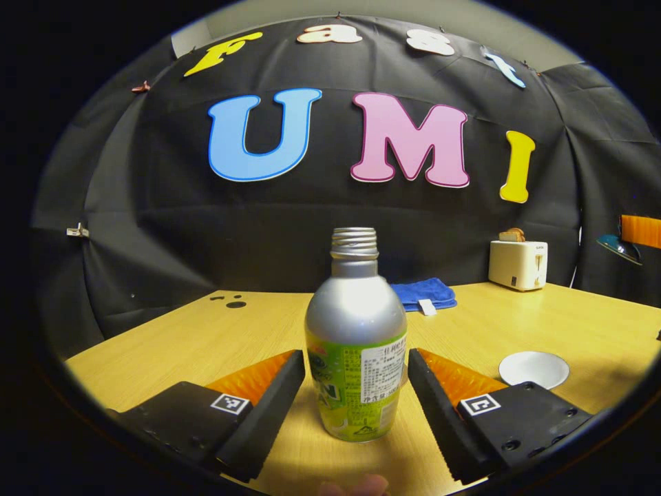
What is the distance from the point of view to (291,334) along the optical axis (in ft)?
1.19

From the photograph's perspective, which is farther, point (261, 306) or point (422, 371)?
point (261, 306)

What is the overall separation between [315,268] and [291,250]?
0.285ft

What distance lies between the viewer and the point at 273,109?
0.50 m

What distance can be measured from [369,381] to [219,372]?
0.24 meters

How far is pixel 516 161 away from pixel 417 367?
816mm

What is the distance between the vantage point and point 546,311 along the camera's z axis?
29.0 centimetres

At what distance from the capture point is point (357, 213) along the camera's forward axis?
1.883ft

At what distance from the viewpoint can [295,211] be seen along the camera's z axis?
580 mm

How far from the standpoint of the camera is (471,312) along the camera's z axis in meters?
0.38

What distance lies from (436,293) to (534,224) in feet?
1.71

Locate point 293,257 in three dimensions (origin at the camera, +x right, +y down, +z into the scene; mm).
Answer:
(-103, 31, 612)

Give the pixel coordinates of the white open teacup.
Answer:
[533, 369]

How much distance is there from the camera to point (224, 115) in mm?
503

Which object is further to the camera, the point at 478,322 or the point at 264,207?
the point at 264,207

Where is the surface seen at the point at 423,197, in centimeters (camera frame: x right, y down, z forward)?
(24.9, -15.9, 55.5)

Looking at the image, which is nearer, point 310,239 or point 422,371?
point 422,371

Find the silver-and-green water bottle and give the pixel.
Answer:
[356,337]

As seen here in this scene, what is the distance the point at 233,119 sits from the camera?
507mm

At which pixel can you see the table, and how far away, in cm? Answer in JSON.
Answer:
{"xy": [193, 348], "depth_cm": 28.6}
